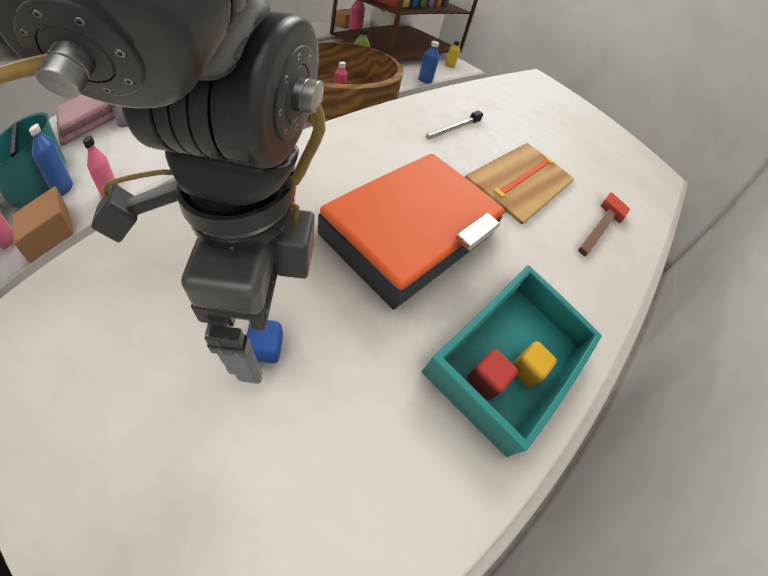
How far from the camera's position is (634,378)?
1222 millimetres

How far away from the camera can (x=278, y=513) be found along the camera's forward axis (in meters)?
0.296

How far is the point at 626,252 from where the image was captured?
59.2 centimetres

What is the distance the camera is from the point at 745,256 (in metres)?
0.900

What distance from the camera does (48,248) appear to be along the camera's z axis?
2.215 feet

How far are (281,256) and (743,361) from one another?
1.079 m

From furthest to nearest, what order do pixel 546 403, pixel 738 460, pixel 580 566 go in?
pixel 580 566, pixel 738 460, pixel 546 403

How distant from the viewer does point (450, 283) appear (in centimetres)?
47.8

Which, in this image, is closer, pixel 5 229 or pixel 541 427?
pixel 541 427

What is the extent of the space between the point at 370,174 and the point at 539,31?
1.889 metres

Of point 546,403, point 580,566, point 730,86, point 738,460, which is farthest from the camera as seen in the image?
point 730,86

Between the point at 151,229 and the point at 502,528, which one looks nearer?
the point at 502,528

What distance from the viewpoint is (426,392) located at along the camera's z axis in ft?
1.284

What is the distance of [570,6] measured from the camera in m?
1.390

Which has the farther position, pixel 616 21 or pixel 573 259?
pixel 616 21

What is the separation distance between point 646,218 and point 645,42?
1404 mm

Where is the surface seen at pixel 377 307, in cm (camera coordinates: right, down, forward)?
(-0.8, 2.3, 44.0)

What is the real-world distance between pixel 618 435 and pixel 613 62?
179.1cm

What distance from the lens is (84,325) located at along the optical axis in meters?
0.351

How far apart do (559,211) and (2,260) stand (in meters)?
1.390

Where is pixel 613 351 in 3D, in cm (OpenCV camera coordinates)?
(33.7, 9.3, 46.4)

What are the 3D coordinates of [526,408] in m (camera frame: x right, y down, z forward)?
(0.167, 0.141, 0.394)

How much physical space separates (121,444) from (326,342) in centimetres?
26.1
